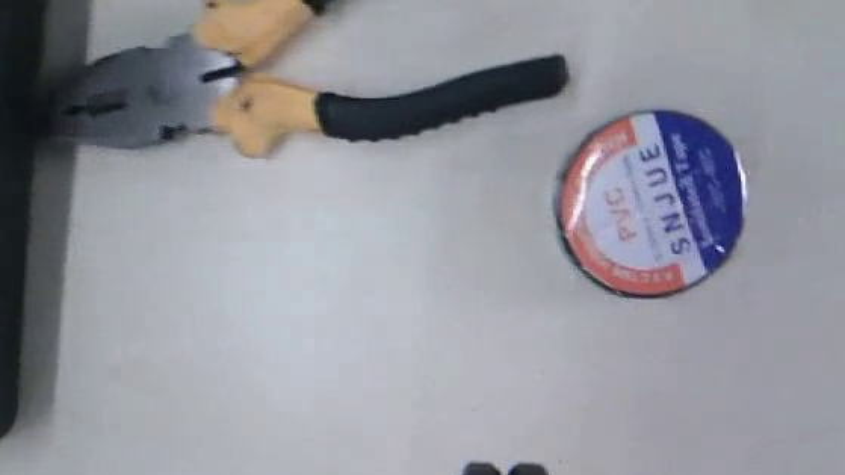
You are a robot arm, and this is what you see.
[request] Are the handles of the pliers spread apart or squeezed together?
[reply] The handles of the pliers are spread apart.
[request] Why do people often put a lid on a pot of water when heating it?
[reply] The lid keeps heat in, so the water boils faster.
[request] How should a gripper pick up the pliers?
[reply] Grip one handle firmly, avoiding the jaws.
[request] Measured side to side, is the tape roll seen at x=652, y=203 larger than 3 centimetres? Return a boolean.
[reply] True
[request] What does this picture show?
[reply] A pair of pliers with black and yellow-orange handles and a round roll of PVC tape with a colourful label lie on a pale surface, with a dark object along the left edge.
